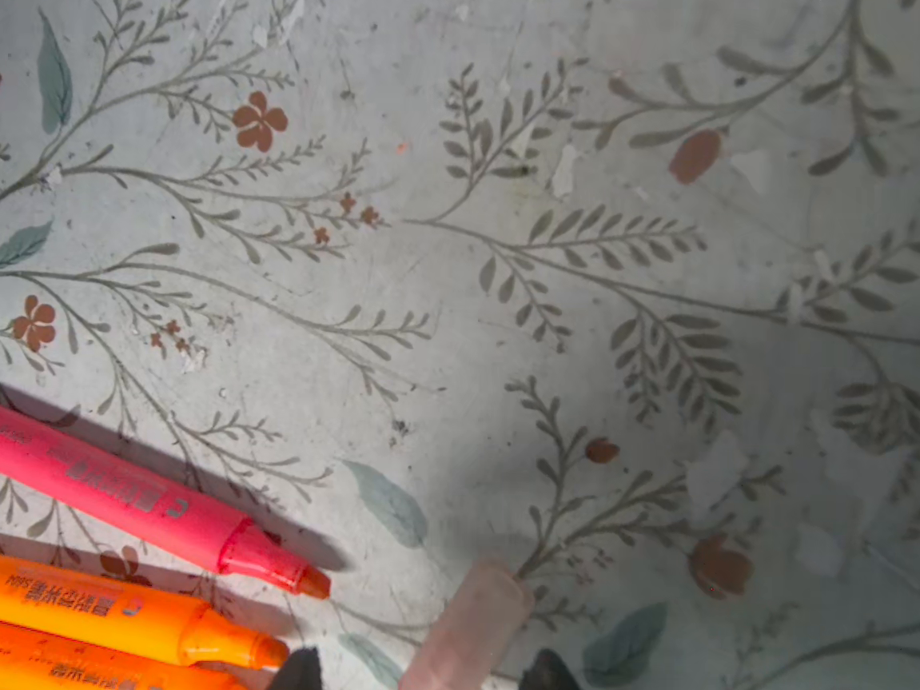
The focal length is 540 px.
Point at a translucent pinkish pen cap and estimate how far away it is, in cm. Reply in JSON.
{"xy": [476, 628], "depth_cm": 11.9}
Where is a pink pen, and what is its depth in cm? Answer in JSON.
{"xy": [113, 491], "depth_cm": 13.7}
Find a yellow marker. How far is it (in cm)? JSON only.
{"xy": [157, 624], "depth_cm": 13.6}
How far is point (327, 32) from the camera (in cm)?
12.9
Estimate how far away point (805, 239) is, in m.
0.106
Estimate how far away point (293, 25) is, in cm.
13.2
